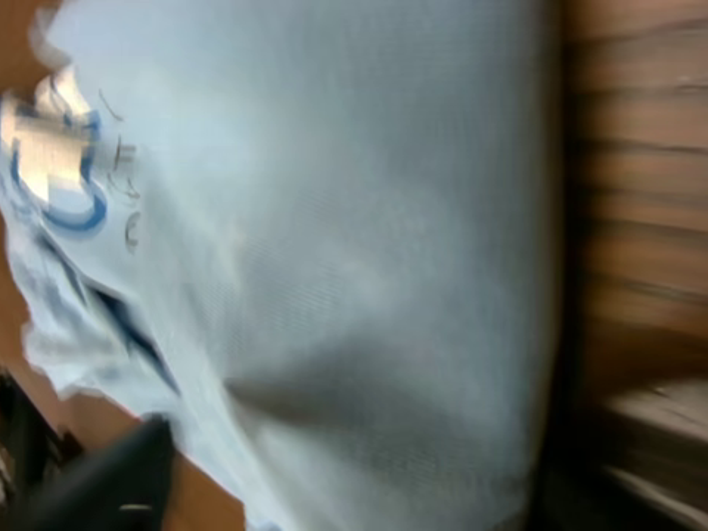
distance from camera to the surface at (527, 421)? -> about 3.4 inches
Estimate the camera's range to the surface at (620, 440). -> about 3.6 inches
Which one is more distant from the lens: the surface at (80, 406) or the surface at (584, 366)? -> the surface at (80, 406)
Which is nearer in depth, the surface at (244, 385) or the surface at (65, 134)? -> the surface at (244, 385)
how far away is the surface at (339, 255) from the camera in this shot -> about 3.7 inches
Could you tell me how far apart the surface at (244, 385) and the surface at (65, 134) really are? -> about 6.0 inches
